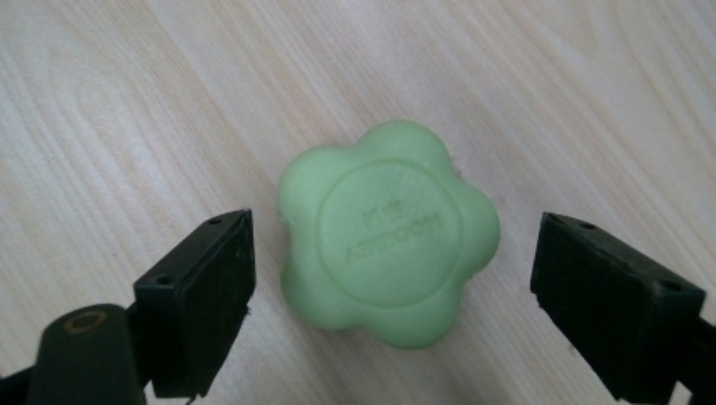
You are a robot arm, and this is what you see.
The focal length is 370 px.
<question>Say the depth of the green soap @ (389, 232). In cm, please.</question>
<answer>Around 10 centimeters</answer>
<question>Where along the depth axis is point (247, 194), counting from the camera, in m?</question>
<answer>Around 0.13 meters</answer>
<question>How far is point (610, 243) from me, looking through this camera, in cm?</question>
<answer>Around 8 centimeters</answer>
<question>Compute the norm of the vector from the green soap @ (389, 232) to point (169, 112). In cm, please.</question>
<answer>Around 9 centimeters</answer>
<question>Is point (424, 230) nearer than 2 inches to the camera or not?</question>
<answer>No</answer>
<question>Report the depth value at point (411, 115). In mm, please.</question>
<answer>Around 135 millimeters</answer>
